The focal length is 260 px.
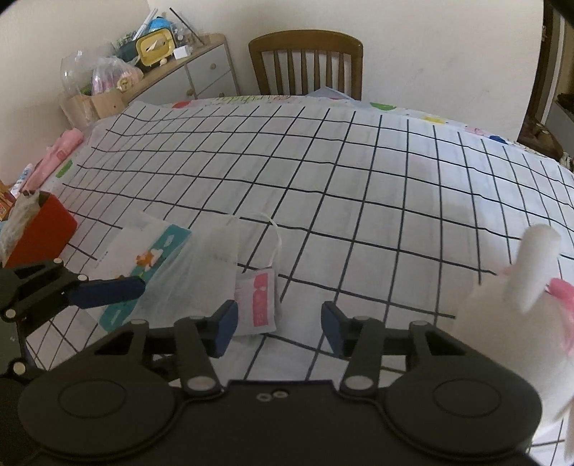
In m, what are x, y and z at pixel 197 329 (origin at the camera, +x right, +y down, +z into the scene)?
(-0.031, 0.032, 0.092)

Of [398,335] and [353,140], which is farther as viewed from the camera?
[353,140]

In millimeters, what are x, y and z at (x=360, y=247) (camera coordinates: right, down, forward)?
(66, 2, 214)

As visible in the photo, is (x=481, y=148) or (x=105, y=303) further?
(x=481, y=148)

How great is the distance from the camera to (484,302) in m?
0.110

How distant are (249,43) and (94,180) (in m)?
0.826

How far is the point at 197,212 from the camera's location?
0.268m

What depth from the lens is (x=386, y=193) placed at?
24.5 centimetres

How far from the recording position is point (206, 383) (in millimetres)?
56

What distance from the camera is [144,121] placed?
0.453m

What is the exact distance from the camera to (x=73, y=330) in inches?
7.93

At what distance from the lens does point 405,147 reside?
0.284 meters

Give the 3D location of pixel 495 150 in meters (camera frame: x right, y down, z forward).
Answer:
(0.297, -0.131, 0.265)

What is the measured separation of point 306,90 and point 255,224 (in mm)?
908

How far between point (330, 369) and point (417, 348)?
0.347 feet

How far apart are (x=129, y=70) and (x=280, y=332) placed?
905 millimetres

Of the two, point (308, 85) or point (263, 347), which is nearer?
point (263, 347)

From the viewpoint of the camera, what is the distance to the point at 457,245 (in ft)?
0.653

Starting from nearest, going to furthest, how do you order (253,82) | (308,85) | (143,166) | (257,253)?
(257,253), (143,166), (308,85), (253,82)

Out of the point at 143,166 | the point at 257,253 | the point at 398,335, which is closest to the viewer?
the point at 398,335

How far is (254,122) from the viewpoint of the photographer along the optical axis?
1.183 ft

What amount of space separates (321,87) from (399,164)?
0.810 metres

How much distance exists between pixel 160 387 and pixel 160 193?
29.3cm
